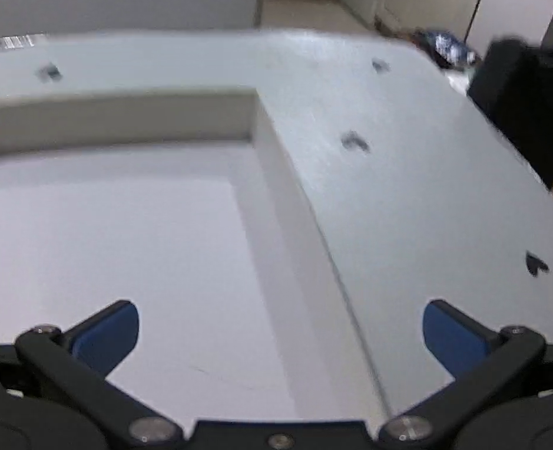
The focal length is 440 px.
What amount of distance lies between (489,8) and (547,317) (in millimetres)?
1751

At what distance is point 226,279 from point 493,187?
294 mm

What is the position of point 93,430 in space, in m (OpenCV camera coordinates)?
(-0.026, 0.030, 0.054)

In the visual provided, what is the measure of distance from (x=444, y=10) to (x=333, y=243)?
80.47 inches

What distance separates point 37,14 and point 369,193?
107.8 centimetres

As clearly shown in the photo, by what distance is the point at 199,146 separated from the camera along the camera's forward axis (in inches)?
15.27

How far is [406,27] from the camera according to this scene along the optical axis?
224.5cm

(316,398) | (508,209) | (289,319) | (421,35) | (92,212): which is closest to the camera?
(316,398)

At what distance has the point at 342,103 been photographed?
18.79 inches

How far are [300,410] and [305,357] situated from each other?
1.43 inches

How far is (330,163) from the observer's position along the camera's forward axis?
1.308 feet

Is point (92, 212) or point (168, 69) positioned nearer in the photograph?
point (92, 212)

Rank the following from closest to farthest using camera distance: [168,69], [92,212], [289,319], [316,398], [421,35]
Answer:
[316,398] → [289,319] → [92,212] → [168,69] → [421,35]

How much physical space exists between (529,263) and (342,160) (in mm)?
200

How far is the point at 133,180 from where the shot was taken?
1.141 ft

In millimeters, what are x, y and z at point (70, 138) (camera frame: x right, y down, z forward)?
(-185, -75, 356)

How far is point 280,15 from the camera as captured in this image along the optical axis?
2519 mm

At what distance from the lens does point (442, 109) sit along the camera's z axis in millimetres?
506

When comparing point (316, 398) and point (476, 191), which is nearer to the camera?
point (316, 398)

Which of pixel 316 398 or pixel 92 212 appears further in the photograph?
pixel 92 212

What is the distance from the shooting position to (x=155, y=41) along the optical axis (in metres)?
0.521

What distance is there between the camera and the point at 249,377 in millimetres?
251

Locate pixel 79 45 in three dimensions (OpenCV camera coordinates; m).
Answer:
(-0.258, -0.229, 0.495)
